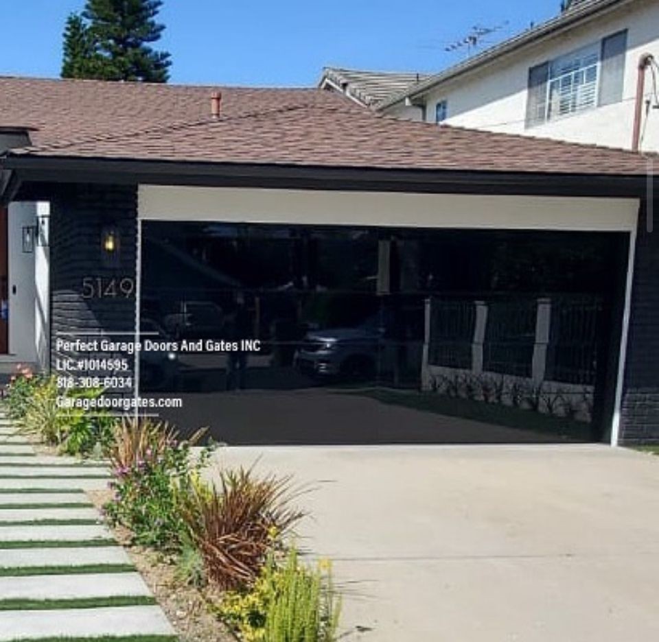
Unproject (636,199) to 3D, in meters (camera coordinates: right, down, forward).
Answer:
(3.63, -1.44, 10.58)

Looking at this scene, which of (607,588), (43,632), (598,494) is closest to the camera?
(43,632)

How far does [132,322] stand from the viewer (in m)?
9.57

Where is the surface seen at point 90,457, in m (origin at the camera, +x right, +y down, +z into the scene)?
(-2.31, 1.33, 8.64)

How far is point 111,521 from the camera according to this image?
6.30 meters

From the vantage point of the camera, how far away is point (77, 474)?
25.9 ft

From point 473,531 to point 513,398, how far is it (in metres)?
4.47

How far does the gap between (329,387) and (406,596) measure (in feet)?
16.7

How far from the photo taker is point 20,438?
945cm

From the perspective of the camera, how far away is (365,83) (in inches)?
819

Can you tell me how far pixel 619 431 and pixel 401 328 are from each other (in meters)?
2.99

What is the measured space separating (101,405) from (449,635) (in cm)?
556

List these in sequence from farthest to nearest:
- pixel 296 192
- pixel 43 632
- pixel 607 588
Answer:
pixel 296 192 > pixel 607 588 > pixel 43 632

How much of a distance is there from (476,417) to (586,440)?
4.84 ft

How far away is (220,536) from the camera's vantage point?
5043 mm

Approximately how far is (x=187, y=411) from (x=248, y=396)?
2.35 feet

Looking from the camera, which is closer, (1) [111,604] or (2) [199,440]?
(1) [111,604]

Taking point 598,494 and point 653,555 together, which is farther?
point 598,494

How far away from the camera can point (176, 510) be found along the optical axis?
5574 mm

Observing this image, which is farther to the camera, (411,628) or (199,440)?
(199,440)

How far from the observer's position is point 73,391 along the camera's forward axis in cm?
931

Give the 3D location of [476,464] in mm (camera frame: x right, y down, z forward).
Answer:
(1572, 1528, 9531)

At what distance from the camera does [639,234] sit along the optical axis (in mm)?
10633
